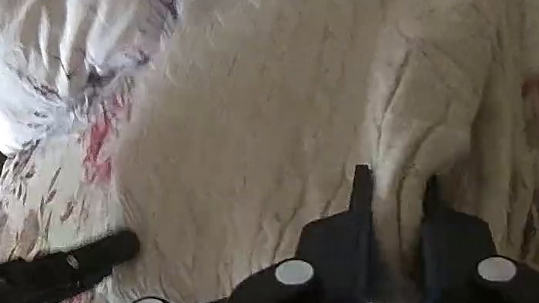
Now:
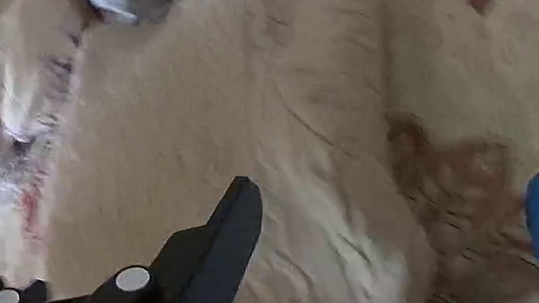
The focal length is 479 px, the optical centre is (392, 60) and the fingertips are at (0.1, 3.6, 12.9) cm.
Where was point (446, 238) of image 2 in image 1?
out of view
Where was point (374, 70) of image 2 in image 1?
[509, 33]
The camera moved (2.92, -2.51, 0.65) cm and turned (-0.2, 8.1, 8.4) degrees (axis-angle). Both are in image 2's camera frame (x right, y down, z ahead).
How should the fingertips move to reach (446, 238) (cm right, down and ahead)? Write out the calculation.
In image 1: out of view, so can't triangulate
Estimated depth ≈ 16.2 cm
Right of the camera ≈ 1.9 cm
Down from the camera ≈ 6.4 cm
Offset = (right, down, depth) − fingertips = (1.9, 6.4, 16.2) − (0.1, 3.6, 12.9) = (1.8, 2.8, 3.3) cm
Would the fingertips close on that exact spot? no
